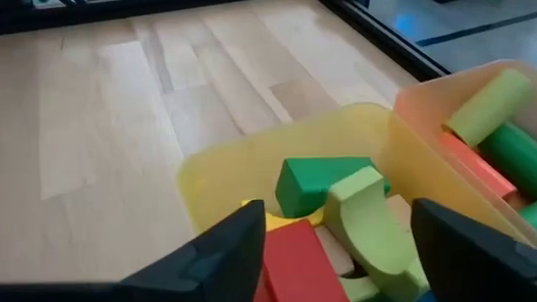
Input: If the centre marker had to be moved to sit on the pale green arch, should the marker go right or left?
Output: Right
Input: Between saying the lime cylinder at 488,105 is on the photo's right and saying it is on the photo's left, which is the mistake, the second or the first?
Output: The second
Input: To push the pale green arch toward the lime cylinder at 488,105, should I put my hand on the left or right side of the pale green arch, as seen from the camera?
Output: Left
